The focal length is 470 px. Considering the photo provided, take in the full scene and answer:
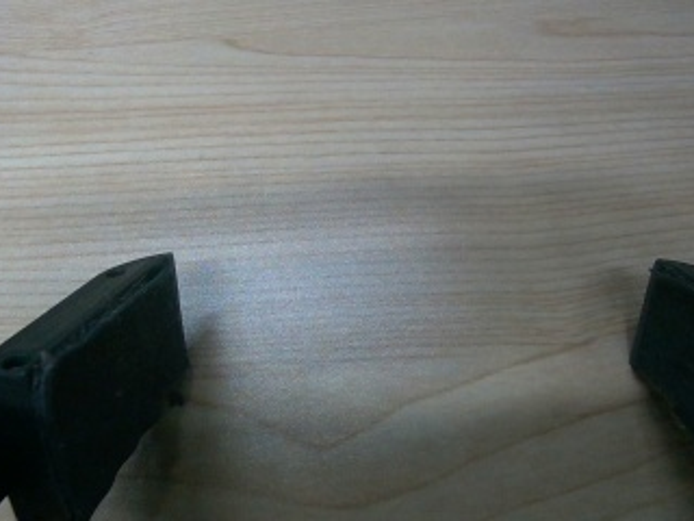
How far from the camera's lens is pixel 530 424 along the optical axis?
4.84 inches

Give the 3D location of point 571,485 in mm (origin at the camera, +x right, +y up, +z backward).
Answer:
(58, -58, -118)

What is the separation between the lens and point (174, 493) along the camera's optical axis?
108mm

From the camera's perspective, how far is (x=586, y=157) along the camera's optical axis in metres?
0.15

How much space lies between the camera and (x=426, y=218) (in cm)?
14.2

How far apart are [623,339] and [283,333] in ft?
0.32

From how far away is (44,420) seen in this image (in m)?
0.07

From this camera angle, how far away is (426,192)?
0.14 metres

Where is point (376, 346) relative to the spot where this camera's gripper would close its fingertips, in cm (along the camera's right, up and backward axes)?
(-0.6, -1.6, -1.7)

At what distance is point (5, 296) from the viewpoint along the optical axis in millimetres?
132

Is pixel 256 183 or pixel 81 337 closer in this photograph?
pixel 81 337

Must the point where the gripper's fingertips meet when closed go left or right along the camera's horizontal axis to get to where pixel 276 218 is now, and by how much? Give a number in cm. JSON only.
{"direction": "left", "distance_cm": 3.5}

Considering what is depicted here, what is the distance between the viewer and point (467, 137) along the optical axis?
0.15 meters

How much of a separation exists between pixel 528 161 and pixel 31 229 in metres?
0.15

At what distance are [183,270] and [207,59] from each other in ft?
0.25

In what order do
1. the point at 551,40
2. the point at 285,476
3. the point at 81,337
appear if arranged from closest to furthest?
the point at 81,337 → the point at 285,476 → the point at 551,40

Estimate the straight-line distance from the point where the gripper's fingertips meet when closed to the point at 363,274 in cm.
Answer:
2.5

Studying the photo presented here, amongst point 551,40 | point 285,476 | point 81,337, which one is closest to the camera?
point 81,337

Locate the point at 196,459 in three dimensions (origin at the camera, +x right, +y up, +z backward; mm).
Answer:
(-37, -49, -118)

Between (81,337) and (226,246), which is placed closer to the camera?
(81,337)

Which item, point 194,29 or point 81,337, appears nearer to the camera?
point 81,337

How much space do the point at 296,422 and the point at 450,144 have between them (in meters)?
0.10

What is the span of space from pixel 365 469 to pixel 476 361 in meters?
0.04

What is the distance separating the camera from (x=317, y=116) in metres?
0.15

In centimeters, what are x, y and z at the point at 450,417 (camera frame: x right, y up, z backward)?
(2.7, -4.2, -12.4)

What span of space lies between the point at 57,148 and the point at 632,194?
18.1 cm

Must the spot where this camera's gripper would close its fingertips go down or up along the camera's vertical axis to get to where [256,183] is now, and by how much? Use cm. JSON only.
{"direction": "up", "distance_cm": 3.1}
